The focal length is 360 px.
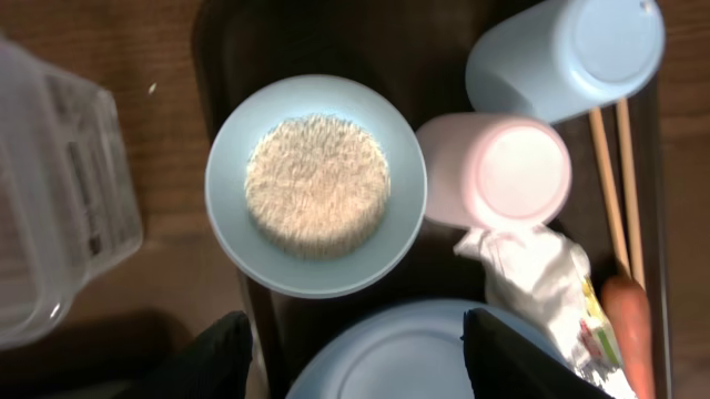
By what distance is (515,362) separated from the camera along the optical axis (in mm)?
67

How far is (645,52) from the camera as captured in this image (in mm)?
169

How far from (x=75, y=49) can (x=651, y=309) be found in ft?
1.452

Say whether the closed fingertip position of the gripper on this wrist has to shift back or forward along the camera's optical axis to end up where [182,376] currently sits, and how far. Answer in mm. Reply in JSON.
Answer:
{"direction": "back", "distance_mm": 34}

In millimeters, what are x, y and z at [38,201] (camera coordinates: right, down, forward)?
(-125, 0, 140)

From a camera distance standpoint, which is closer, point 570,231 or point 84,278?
point 84,278

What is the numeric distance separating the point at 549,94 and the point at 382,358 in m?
0.202

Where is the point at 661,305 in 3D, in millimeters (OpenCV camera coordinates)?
(241, 84, 282)

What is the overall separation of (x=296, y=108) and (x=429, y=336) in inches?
7.25

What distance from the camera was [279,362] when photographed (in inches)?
9.98

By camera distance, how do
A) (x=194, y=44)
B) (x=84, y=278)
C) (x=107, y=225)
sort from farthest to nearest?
(x=194, y=44), (x=107, y=225), (x=84, y=278)

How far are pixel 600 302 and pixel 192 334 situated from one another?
29.2cm

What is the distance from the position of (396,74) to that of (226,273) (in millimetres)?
176

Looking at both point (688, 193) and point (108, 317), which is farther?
point (688, 193)

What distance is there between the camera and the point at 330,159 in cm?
23.0

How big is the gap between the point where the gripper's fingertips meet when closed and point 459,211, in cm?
10.7

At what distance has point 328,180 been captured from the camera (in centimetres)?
23.0

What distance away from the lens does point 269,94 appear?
0.629 ft

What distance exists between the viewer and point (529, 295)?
246mm

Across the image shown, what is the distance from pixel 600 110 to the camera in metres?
0.253

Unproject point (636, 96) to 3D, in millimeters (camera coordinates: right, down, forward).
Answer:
(203, -75, 260)

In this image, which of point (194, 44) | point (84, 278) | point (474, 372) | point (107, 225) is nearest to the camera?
point (474, 372)

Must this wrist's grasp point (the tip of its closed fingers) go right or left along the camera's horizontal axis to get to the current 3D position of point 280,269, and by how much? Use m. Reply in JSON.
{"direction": "left", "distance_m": 0.045}

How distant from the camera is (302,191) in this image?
22.9 centimetres

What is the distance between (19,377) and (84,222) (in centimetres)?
15.9

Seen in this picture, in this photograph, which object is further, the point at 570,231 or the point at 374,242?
the point at 570,231

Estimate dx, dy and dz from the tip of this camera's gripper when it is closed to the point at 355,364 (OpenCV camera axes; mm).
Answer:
(0, 84, 162)
